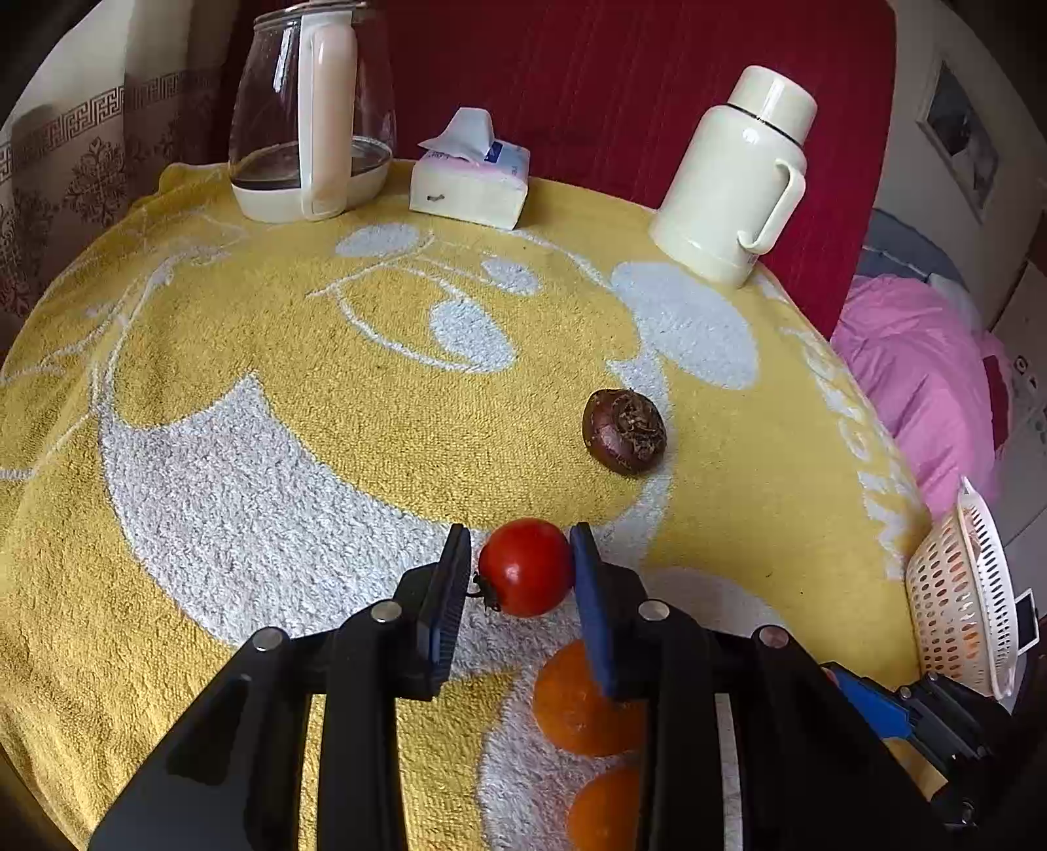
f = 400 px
Q: Suppose the cream thermos flask located at column 732, row 196 and the red tomato located at column 525, row 577 were shifted, keeping their distances from the camera, so it looked straight through both. Which would be in front, the cream thermos flask located at column 732, row 196 or the red tomato located at column 525, row 577?
Options: the cream thermos flask | the red tomato
A: the red tomato
Q: In the camera's image, would moving the red tomato located at column 525, row 577 straight to the right head it toward the cream thermos flask located at column 732, row 196?
Options: no | yes
A: yes
Q: If the photo were rotated 90 degrees clockwise, which would be further left: the cream thermos flask located at column 732, row 196 or the dark wrinkled fruit located at column 623, row 429?
Options: the cream thermos flask | the dark wrinkled fruit
A: the dark wrinkled fruit
